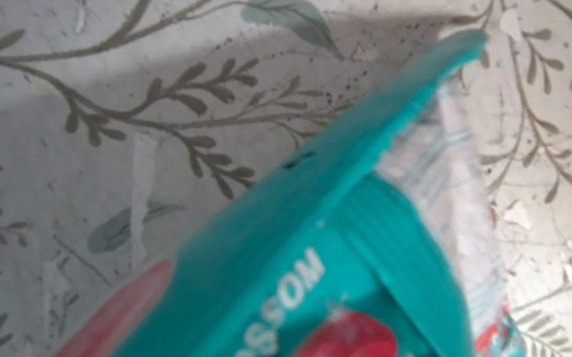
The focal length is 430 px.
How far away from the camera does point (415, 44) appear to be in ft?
0.381

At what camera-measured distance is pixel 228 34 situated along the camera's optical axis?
0.112 m

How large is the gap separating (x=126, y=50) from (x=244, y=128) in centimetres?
3.2

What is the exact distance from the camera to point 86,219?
0.363 ft

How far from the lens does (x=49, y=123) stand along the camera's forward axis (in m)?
0.110

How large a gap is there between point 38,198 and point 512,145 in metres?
0.126

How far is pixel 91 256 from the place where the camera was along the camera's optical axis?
11.1cm

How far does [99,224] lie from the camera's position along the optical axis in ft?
0.364

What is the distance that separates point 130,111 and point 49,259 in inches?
1.53

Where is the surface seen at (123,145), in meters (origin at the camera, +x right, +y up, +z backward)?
(-0.039, 0.007, -0.111)

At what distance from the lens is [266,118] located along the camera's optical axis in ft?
0.372

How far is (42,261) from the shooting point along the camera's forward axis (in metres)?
0.110

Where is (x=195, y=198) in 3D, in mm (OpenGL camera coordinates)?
(-22, -5, -113)

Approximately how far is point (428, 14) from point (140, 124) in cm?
8.1

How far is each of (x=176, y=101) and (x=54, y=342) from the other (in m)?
0.063

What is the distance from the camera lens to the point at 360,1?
115 mm

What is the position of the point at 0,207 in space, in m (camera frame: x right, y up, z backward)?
(-0.066, -0.007, -0.109)
